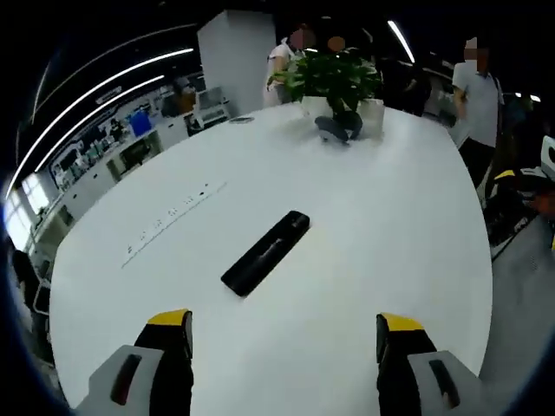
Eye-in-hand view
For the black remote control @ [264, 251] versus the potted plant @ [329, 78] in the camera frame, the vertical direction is down.
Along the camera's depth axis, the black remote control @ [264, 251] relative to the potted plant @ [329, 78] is closer.
